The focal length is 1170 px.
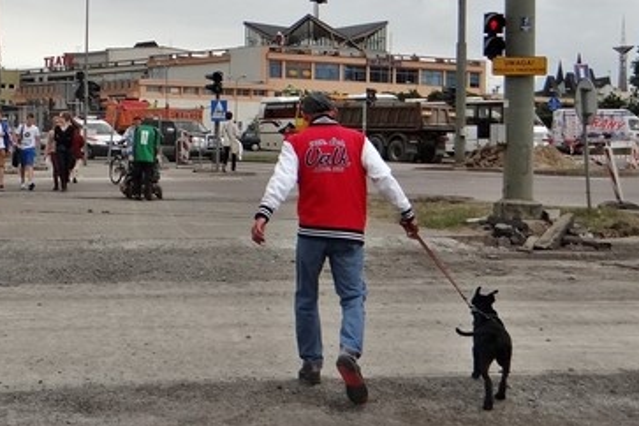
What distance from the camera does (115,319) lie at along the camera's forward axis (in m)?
9.85

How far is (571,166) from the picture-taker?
148ft

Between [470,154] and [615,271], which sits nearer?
[615,271]

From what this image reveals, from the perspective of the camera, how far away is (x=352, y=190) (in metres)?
7.22

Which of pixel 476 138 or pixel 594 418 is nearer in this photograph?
pixel 594 418

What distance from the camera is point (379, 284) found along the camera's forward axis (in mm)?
12497

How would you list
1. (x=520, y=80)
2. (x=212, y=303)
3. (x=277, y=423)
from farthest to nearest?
1. (x=520, y=80)
2. (x=212, y=303)
3. (x=277, y=423)

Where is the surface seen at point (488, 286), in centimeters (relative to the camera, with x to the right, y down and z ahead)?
(179, 78, 1264)

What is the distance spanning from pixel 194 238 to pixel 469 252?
372 cm

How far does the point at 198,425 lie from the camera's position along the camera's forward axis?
642 cm

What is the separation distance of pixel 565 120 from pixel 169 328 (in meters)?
52.3

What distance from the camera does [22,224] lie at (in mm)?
17950

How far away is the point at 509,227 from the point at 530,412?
9670mm

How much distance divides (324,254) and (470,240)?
9.87 metres

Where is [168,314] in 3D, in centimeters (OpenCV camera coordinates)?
(-132, 88, 1016)

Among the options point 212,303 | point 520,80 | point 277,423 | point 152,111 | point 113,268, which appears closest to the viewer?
point 277,423

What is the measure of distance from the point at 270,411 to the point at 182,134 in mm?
39020

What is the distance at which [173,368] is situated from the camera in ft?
25.9

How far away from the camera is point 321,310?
10856 millimetres

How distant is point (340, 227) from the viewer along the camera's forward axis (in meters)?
7.18

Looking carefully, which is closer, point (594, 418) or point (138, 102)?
point (594, 418)

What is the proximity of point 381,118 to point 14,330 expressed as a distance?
45110 mm

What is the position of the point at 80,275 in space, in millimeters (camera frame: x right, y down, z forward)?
(-2576, 673, 12438)
